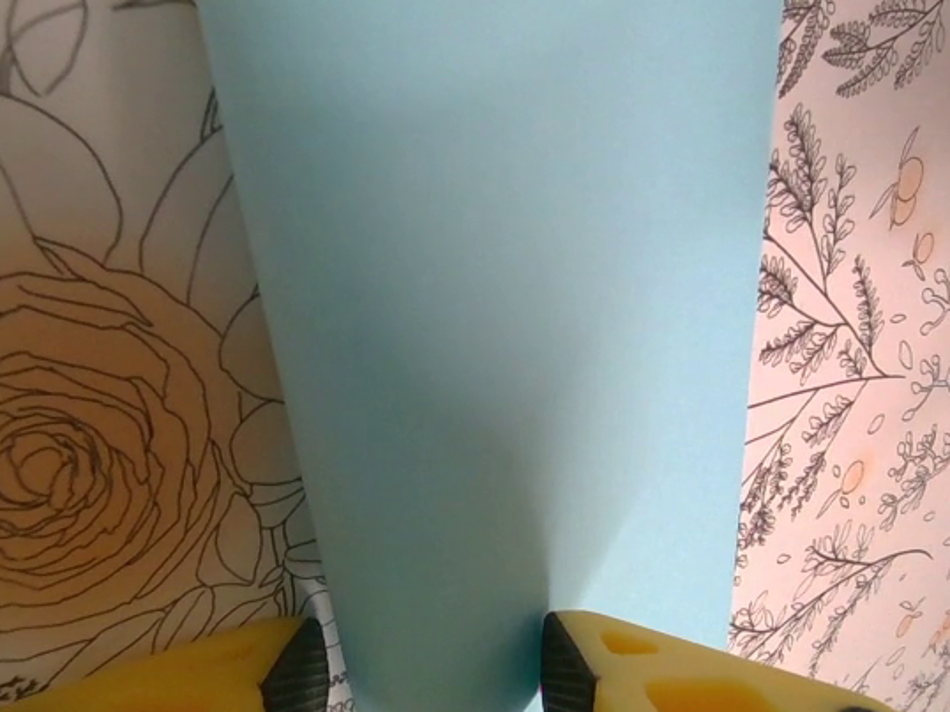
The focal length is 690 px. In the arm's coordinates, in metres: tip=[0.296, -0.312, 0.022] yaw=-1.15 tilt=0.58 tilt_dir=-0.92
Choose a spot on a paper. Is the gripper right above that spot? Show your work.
Paper: pixel (498, 318)
Going straight down, the gripper lands at: (428, 641)
Gap right in the image ≈ 0.011 m
Gap up in the image ≈ 0.043 m
Image right, in the arm's axes = (cos(yaw), sin(yaw)) = (cos(-1.15), sin(-1.15)) = (0.408, -0.913)
Image up, in the arm's axes = (-sin(yaw), cos(yaw)) = (0.913, 0.408)
Move = gap right * image right + gap up * image up = 0.011 * (0.408, -0.913) + 0.043 * (0.913, 0.408) = (0.044, 0.008) m
New position = tip + move = (0.296, -0.312) + (0.044, 0.008) = (0.340, -0.304) m
Length of the move = sqrt(0.044^2 + 0.008^2) = 0.045 m
Lined up (within 0.02 m)? 0.045 >= 0.02, so no
